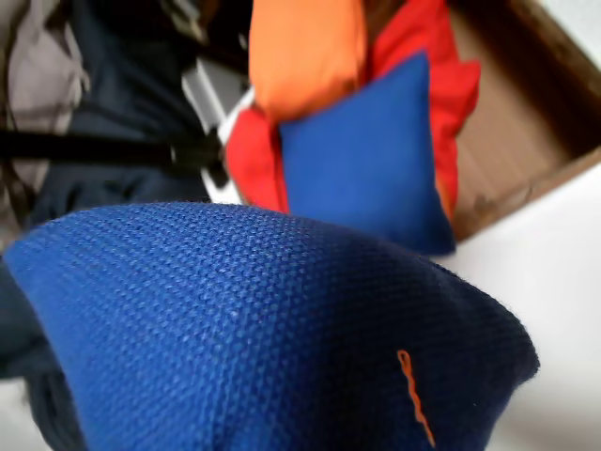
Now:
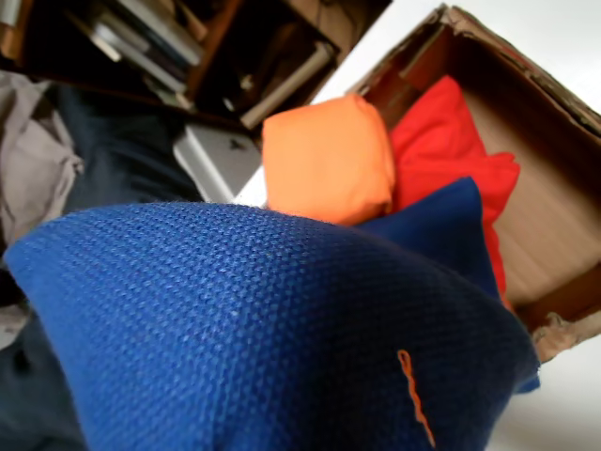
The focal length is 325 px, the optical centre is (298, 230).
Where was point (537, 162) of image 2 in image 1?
[504, 78]
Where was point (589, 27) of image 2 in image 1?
out of view
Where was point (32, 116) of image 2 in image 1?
[44, 25]
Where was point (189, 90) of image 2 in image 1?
[203, 17]
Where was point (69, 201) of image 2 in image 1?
[74, 118]
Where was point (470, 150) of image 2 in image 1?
[445, 60]
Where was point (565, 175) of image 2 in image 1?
[527, 91]
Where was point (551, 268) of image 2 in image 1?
[500, 180]
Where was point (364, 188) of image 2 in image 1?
[334, 62]
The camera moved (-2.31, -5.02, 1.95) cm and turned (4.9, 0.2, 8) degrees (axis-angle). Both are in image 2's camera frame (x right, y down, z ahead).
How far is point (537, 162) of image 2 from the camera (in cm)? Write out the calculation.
Same point in image 1: (504, 78)
Lens distortion: small
Without the rotation = (504, 78) rotated by (-4.9, -0.2, -8) degrees = (474, 85)
Shift in y = 85 − 162 = -77 px
Pixels from centre = 85 − 230 = -145 px
Depth = (focal length × move down − pixels from centre × move ahead) ÷ shift = (325 × (-5.02) − (-145) × 1.95) ÷ (-77) = (-1631.5 − (-282.75)) ÷ (-77) = -1348.75 ÷ (-77) = 17.5 cm
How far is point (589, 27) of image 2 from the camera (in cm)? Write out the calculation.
Same point in image 1: out of view, so can't triangulate
Estimated depth ≈ 17.6 cm
